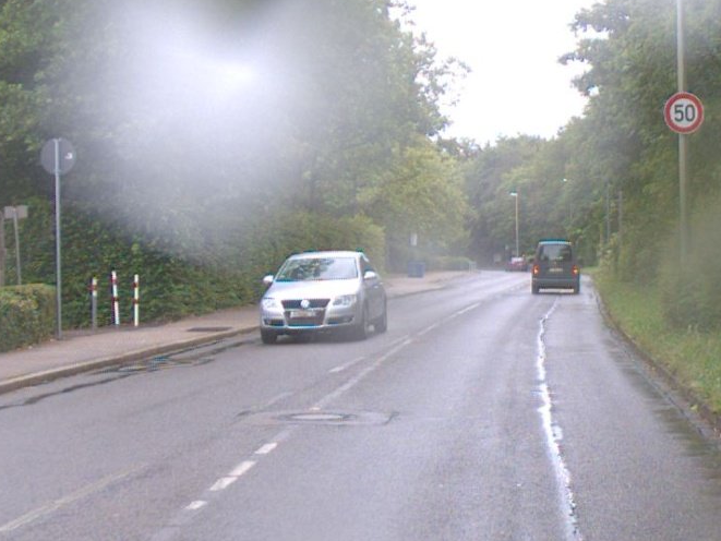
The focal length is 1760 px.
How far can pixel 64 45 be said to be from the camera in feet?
117

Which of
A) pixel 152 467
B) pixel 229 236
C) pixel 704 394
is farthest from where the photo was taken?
pixel 229 236

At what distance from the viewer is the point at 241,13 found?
37.3 meters

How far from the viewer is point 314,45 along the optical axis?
46869mm

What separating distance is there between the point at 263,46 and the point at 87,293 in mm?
7104

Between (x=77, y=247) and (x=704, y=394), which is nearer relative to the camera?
(x=704, y=394)

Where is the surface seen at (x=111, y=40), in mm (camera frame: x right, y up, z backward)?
(-4959, 4396, -35793)

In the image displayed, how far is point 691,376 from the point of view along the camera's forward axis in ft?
60.5

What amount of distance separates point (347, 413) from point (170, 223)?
22.3 m

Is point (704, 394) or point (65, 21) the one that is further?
point (65, 21)

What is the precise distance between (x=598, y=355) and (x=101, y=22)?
15.8 m

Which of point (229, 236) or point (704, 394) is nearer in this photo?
point (704, 394)

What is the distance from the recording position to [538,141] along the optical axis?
2643 cm

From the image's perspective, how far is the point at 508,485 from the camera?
439 inches

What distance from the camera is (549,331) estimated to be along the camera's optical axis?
26571 mm

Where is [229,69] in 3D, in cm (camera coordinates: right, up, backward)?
(-281, 414, -3833)

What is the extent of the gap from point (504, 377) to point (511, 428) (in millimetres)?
5692

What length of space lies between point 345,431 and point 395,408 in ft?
6.37

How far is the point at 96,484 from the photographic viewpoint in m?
11.7

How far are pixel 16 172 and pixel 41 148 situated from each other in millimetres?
3124

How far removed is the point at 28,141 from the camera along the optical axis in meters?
36.7

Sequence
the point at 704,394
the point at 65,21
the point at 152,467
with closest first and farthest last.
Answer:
the point at 152,467
the point at 704,394
the point at 65,21

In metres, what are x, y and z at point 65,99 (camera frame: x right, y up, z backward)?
(-5.97, 3.32, -36.43)
